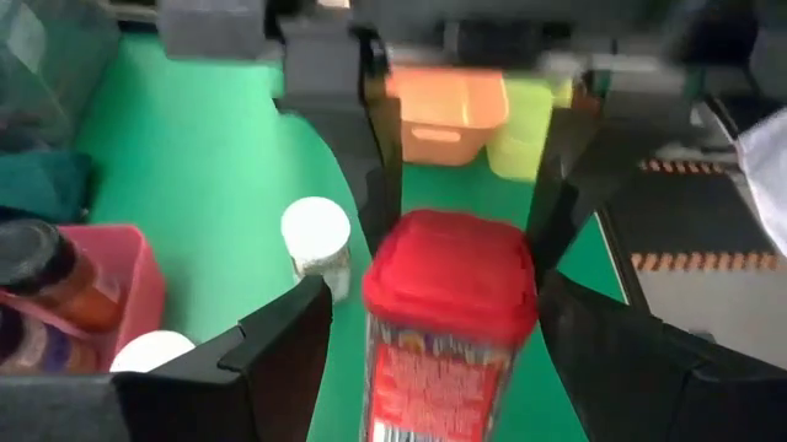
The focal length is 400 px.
Vertically, in the tool's frame, how far is it from the tool tip's line to the pink-lidded paprika tin at (449,286), in cm?
Answer: up: 0.4
Which way is the pink-lidded paprika tin at (449,286) from the fingertips, left or right, and how far, in cm?
Answer: right: 0.4
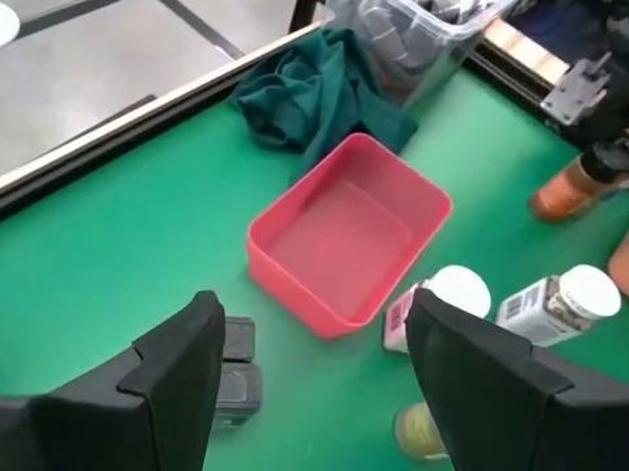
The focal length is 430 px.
Vertically, in the tool's frame, how far is it from the tool tip's line to the teal cloth at (311,100), in cm?
Answer: up: 4.1
Which way is the pink tray at (340,237) from the fingertips, left or right, and how far, in cm?
Answer: right: 5.7
